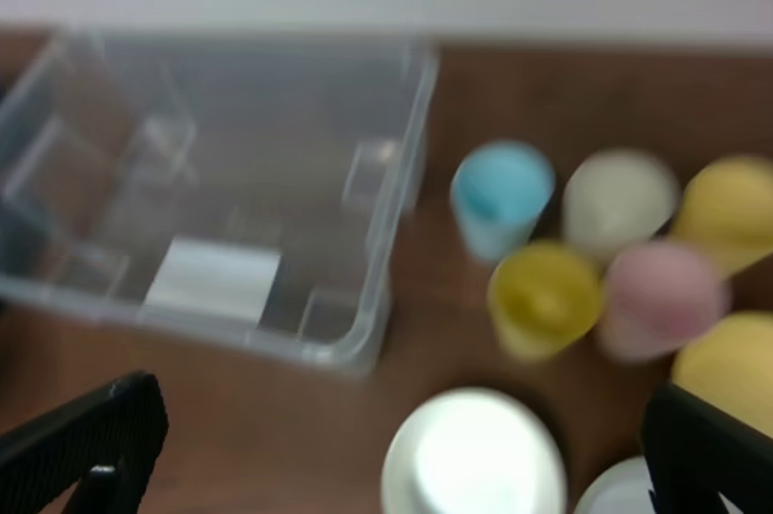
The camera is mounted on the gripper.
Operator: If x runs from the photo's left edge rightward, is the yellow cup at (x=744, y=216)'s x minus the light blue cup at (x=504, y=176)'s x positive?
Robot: Yes.
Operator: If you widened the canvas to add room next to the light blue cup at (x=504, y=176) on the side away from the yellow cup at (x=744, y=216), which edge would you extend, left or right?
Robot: Left.
